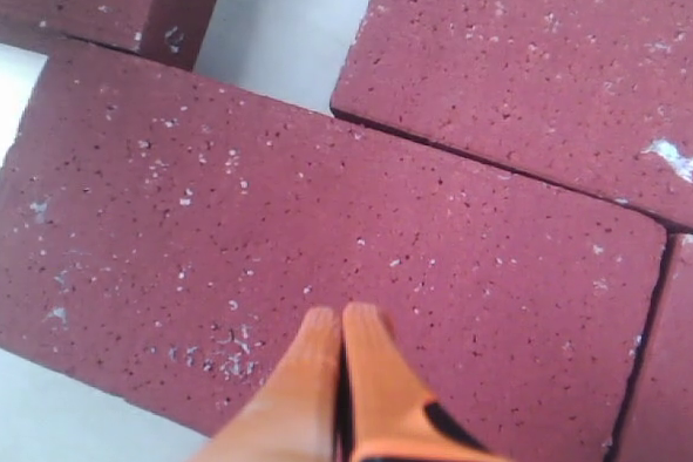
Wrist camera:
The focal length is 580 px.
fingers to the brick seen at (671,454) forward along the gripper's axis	1.4 inches
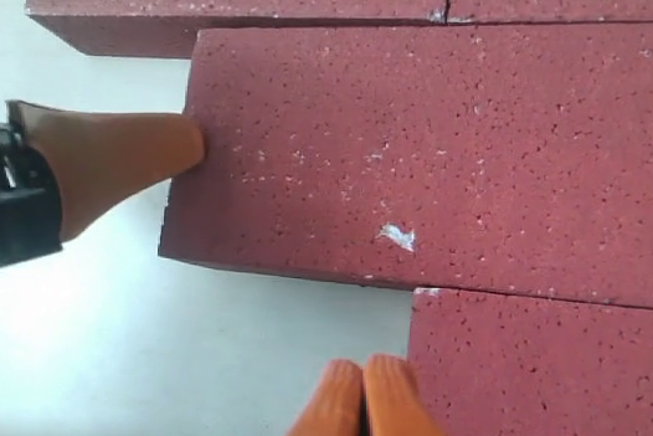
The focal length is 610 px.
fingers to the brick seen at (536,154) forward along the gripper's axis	6.0 inches
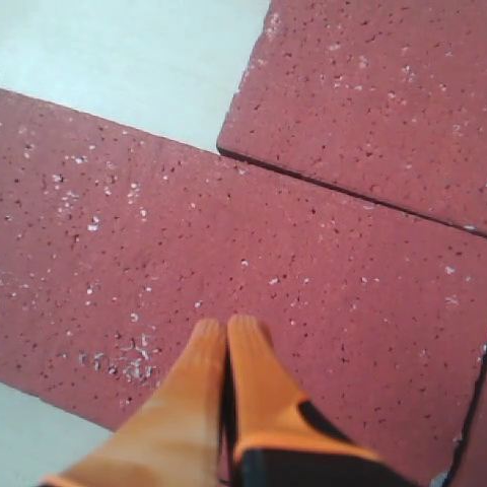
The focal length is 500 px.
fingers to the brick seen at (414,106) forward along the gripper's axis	4.1 inches
